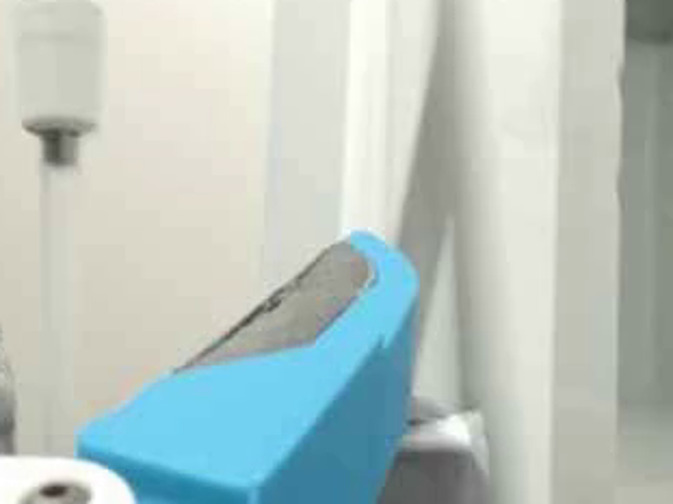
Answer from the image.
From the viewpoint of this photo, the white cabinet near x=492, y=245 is 16 in away.
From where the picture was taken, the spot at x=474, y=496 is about 15 in away.
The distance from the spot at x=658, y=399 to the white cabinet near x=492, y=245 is 13 in.
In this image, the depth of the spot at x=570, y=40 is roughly 15 in.
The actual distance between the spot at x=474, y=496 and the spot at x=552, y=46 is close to 7 in.
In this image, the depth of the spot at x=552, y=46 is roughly 15 in.
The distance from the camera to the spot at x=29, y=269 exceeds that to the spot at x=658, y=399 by 22 in.
